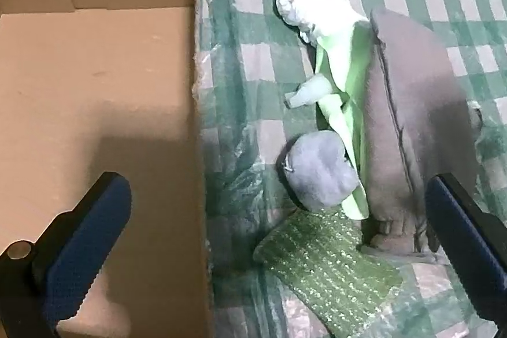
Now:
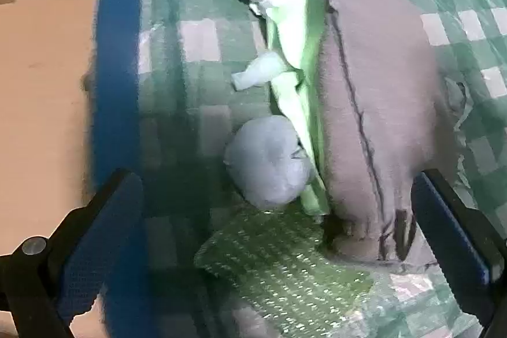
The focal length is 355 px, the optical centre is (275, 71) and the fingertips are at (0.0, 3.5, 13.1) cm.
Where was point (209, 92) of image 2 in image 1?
[266, 108]
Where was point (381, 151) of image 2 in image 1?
[417, 162]
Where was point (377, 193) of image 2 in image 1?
[413, 197]
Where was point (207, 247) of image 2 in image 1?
[265, 242]
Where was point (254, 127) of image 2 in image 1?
[309, 139]
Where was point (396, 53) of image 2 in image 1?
[429, 81]
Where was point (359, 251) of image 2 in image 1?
[396, 245]
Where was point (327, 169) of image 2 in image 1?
[369, 178]
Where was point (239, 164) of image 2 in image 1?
[297, 170]
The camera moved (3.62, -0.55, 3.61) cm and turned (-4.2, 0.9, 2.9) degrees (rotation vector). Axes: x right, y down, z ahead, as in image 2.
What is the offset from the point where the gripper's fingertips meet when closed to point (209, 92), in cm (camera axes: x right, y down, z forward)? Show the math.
Same point in image 1: (266, 108)
Lens distortion: small
Without the rotation = (266, 108) rotated by (4.2, -0.9, -2.9) degrees = (262, 82)
Disparity in x = 262 - 209 = 53 px
Pixels from centre = 262 - 275 = -13 px
Depth = (focal length · move right - pixels from centre · move ahead) / disparity = (355 · 3.62 - (-13) · 3.61) / 53 = (1285.1 - (-46.93)) / 53 = 1332.03 / 53 = 25.1 cm
Right of the camera = (x - centre x) · depth / focal length = (209 - 275) · 25.1 / 355 = -4.7 cm
Down from the camera = (y - centre y) · depth / focal length = (92 - 71) · 25.1 / 355 = 1.5 cm
Offset = (right, down, depth) - fingertips = (-4.7, 1.5, 25.1) - (0.0, 3.5, 13.1) = (-4.7, -2.0, 12.0) cm
Between the fingers? no
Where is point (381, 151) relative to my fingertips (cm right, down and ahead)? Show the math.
Same point in image 1: (417, 162)
Lens distortion: too large to triangulate
Depth by eye ≈ 20.4 cm
Right of the camera ≈ 6.5 cm
Down from the camera ≈ 4.8 cm
Offset = (right, down, depth) - fingertips = (6.5, 4.8, 20.4) - (0.0, 3.5, 13.1) = (6.5, 1.3, 7.3) cm
Between the fingers? no
